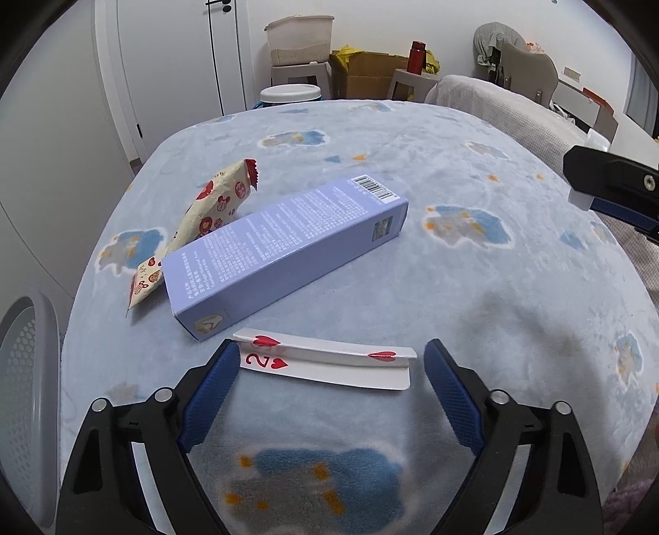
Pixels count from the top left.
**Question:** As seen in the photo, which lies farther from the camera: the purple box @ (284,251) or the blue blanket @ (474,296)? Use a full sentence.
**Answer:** In terms of distance to the camera, between the purple box @ (284,251) and the blue blanket @ (474,296) the larger belongs to the blue blanket.

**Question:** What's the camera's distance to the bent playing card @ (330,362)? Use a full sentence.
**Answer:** From the viewpoint of this photo, the bent playing card @ (330,362) is 11.7 cm away.

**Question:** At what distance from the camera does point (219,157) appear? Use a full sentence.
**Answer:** The camera is separated from point (219,157) by 26.1 cm.

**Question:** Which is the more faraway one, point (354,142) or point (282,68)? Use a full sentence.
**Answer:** Comparing how far point (354,142) and point (282,68) are from the camera, the farther is point (282,68).

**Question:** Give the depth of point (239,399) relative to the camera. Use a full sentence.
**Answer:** The depth of point (239,399) is 10.8 cm.

